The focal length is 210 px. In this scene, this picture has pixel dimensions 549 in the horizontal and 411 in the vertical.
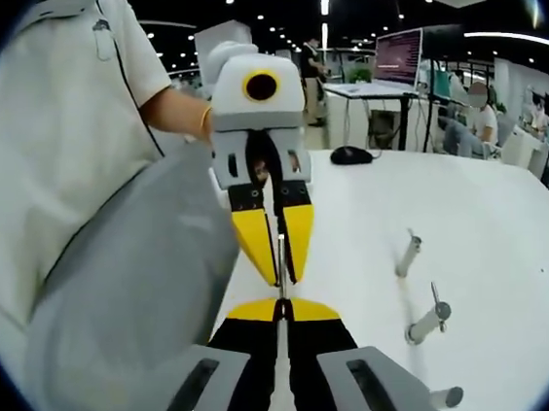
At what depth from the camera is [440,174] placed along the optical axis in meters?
0.396

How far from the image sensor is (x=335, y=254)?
0.269 metres

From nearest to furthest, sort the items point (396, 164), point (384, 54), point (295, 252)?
point (295, 252)
point (396, 164)
point (384, 54)

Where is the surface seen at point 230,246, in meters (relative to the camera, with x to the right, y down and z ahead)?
(-0.069, 0.063, 0.312)

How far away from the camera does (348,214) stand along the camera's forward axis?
1.084 feet

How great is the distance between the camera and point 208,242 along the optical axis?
0.286 metres

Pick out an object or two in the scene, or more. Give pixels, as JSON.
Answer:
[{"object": "shared cotter pin", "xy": [281, 263]}]

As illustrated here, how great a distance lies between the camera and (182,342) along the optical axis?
19.2cm

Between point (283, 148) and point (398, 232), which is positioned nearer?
point (283, 148)

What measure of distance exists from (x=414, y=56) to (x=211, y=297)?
823mm

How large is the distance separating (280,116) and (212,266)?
218mm

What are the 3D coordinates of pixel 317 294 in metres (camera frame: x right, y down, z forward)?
(0.051, 0.105, 0.222)

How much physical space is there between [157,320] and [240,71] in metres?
0.259

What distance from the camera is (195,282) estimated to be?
0.243m

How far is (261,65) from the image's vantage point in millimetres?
123

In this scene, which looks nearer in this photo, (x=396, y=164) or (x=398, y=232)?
(x=398, y=232)

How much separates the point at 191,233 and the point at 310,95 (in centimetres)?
370.2

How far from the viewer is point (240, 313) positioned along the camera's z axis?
85 mm
